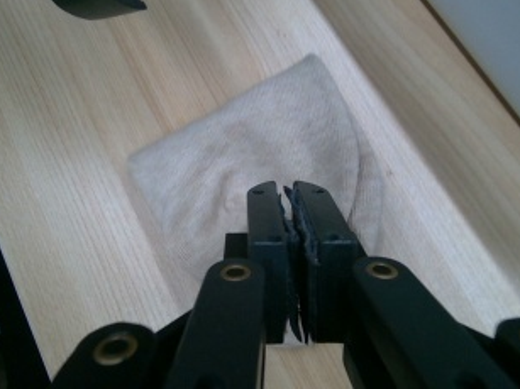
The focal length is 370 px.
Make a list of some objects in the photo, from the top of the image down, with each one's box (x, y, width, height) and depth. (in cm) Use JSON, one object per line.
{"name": "beige folded cloth", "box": [129, 56, 254, 252], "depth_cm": 15.4}
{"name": "black plastic part", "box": [290, 181, 74, 162], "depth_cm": 6.8}
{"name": "black plastic part", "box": [247, 181, 48, 162], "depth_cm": 7.0}
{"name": "black plastic part", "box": [351, 257, 164, 130], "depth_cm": 5.0}
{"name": "black plastic part", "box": [166, 259, 98, 130], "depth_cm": 5.2}
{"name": "black plastic part", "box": [51, 323, 105, 66], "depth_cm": 5.3}

